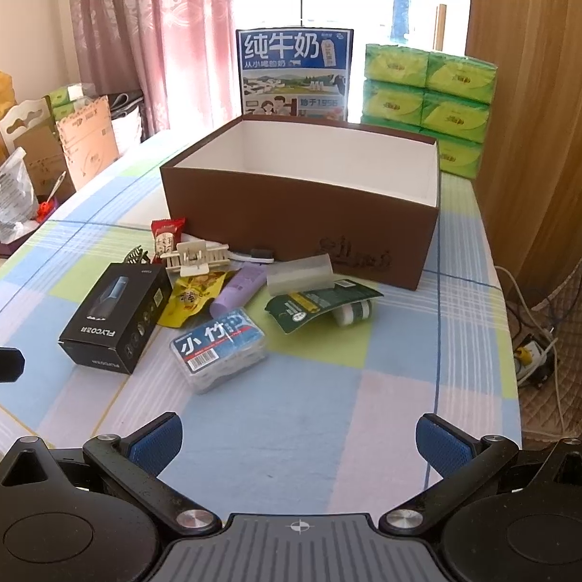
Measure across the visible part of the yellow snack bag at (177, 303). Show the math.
True span ≈ 9.1 cm
Opposite edges: (157, 322), (215, 271)
Apparent span = √((215 - 157)² + (322 - 271)²) = 77 px
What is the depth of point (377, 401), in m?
0.318
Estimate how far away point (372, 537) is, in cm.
5.2
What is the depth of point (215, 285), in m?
0.389
